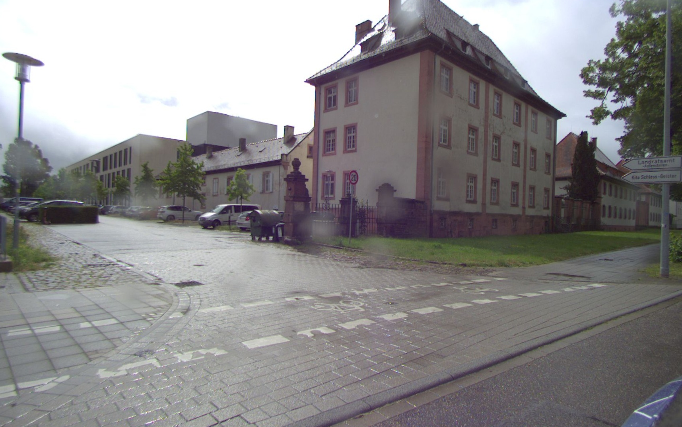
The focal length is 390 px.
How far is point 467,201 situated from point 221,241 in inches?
706

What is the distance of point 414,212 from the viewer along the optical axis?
75.7 feet

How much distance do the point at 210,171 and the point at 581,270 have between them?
133 feet

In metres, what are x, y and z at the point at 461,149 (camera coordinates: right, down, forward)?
(8.12, -4.19, 27.05)

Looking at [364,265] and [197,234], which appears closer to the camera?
[364,265]

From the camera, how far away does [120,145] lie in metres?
74.9

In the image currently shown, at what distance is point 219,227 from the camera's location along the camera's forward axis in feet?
96.2

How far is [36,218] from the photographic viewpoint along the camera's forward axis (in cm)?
2957

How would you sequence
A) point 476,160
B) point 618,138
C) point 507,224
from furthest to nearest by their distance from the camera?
point 507,224 → point 476,160 → point 618,138

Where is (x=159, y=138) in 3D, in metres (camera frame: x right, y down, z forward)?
(-31.96, -12.76, 68.76)

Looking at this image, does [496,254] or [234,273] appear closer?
[234,273]

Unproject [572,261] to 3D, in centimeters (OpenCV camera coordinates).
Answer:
(811, 162, 1407)

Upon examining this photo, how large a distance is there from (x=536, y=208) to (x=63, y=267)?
36.6 meters

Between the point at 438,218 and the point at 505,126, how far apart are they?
1184cm

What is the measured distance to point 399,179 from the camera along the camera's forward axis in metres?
25.6

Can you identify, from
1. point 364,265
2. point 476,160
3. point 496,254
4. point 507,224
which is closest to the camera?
point 364,265

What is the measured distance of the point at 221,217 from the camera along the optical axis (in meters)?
30.4

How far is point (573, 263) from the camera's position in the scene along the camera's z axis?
45.3 feet

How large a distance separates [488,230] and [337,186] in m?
11.8

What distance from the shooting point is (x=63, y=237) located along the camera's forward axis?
57.1ft

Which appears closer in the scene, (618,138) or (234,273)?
(234,273)

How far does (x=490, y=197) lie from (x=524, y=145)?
7.64 meters

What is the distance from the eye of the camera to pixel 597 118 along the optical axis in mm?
17006
